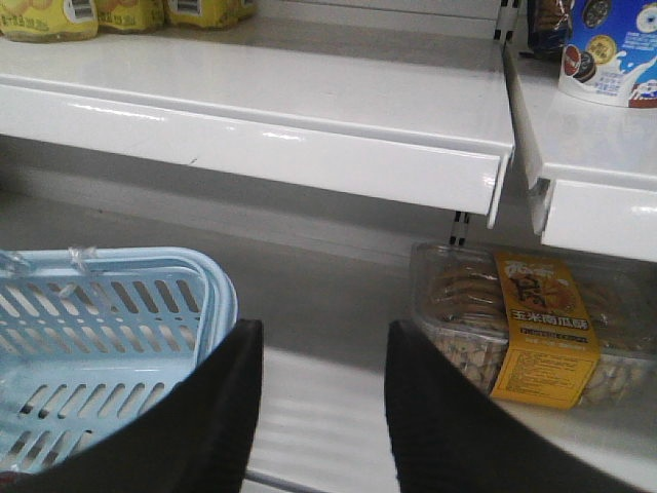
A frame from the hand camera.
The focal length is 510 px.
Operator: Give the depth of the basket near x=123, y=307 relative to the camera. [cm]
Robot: around 42.1 cm
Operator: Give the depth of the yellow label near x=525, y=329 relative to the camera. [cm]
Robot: around 44.2 cm
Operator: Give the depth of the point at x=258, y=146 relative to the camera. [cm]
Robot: around 26.2 cm
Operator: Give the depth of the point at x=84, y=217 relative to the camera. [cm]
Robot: around 77.3 cm
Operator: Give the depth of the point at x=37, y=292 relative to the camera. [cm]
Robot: around 41.6 cm
